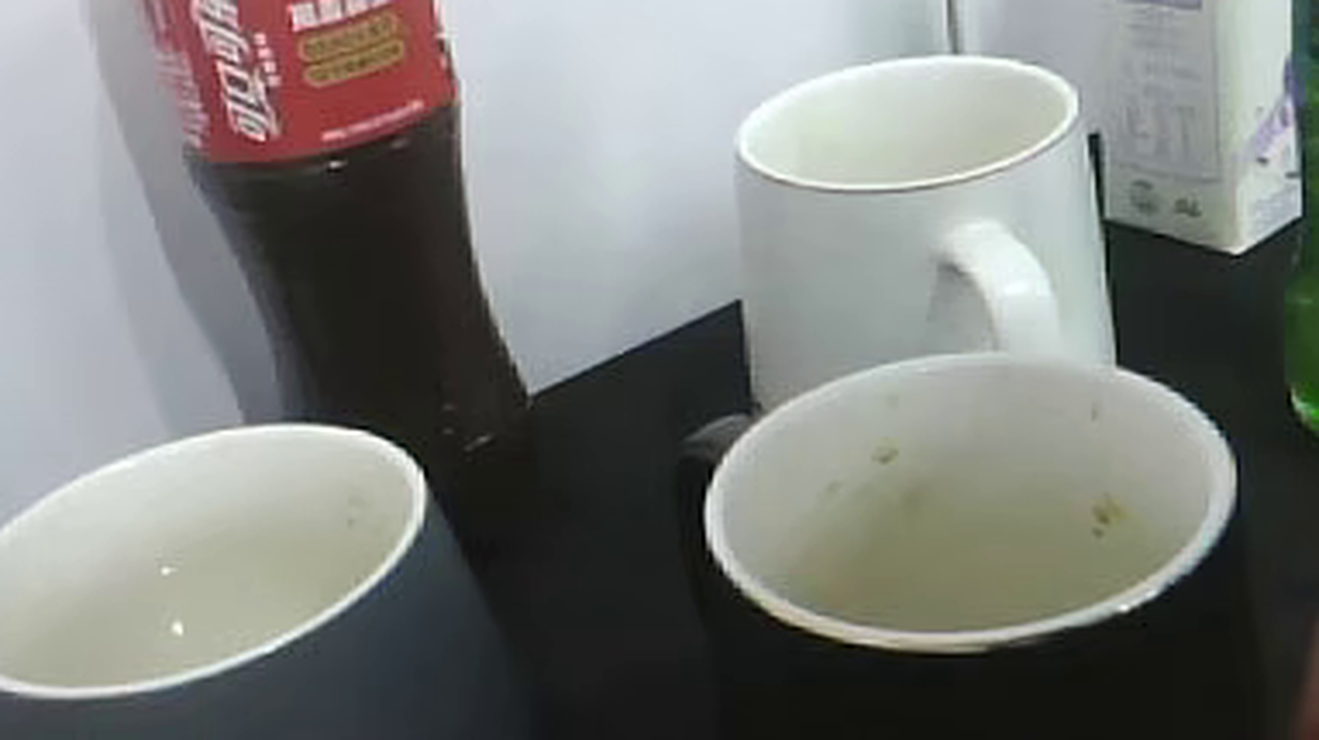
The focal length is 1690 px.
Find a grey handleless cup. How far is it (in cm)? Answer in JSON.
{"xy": [235, 731], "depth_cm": 24.9}
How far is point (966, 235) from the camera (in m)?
0.356
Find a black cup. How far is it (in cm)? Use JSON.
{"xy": [976, 538], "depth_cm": 29.6}
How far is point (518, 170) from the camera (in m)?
0.450
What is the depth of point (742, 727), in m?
0.257
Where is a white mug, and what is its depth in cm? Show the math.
Position in the image: (924, 211)
Edge pixels: (743, 245), (1098, 199)
Size in pixels = √((1098 − 743)² + (245 − 199)²) = 358 px
Real size ≈ 8.1 cm
Depth = focal length × real size / size in pixels = 1690 × 8.1 / 358 = 38.2 cm
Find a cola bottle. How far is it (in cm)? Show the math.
Position in the image: (325, 108)
Edge pixels: (182, 139), (453, 71)
Size in pixels = √((453 − 182)² + (139 − 71)²) = 279 px
Real size ≈ 5.7 cm
Depth = focal length × real size / size in pixels = 1690 × 5.7 / 279 = 34.5 cm
